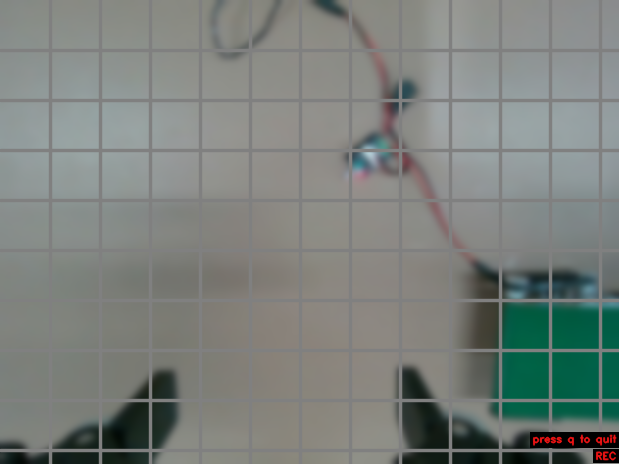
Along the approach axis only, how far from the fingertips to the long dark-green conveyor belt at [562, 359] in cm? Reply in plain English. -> 27.5 cm in the pointing direction.
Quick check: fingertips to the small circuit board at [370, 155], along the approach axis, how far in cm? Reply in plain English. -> 31.3 cm or so.
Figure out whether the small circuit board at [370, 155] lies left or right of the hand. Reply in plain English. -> The small circuit board at [370, 155]? right.
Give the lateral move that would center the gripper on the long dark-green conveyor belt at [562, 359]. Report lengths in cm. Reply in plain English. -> Something like 31.0 cm right.
